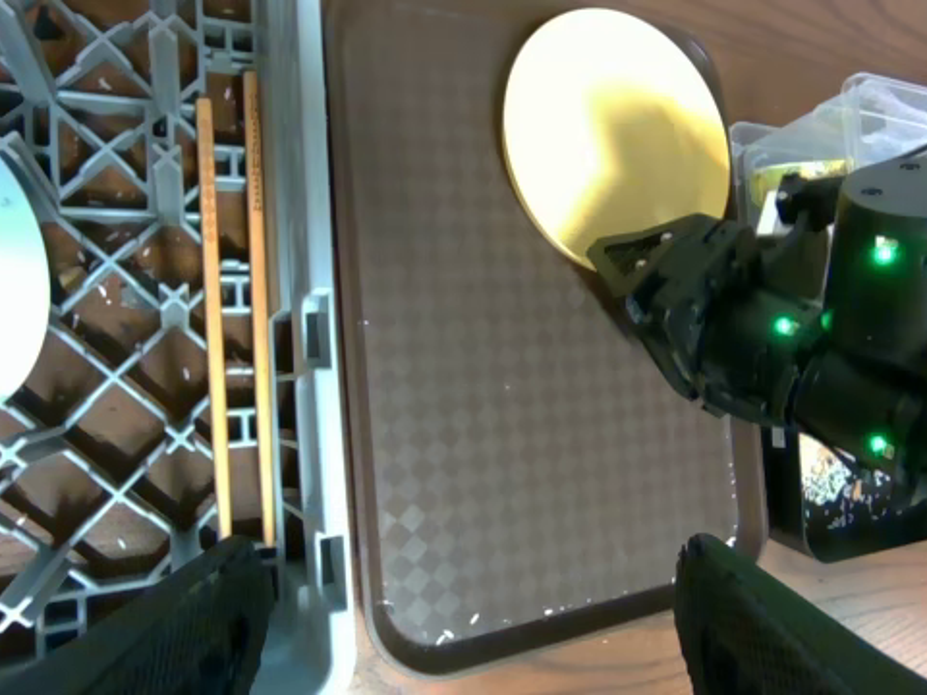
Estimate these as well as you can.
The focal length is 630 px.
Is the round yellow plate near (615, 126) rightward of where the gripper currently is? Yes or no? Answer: yes
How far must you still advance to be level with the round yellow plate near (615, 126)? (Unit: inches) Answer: 15.4 inches in the pointing direction.
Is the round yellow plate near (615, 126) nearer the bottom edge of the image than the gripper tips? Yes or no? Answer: No.
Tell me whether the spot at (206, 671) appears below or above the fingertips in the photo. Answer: In the photo, the spot at (206, 671) is below the fingertips.
